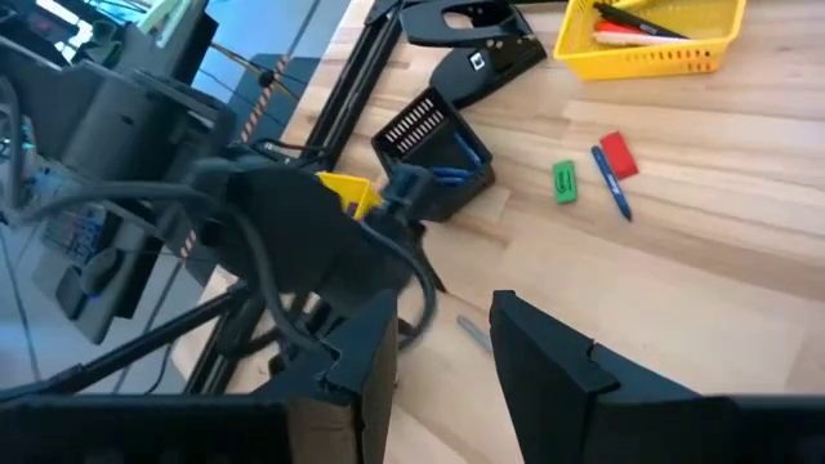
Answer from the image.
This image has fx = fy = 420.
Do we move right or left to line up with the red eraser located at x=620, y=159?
Should be right.
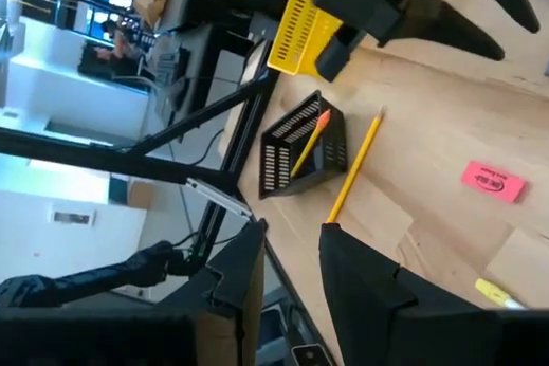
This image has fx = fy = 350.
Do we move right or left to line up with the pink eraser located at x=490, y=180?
Should be right.
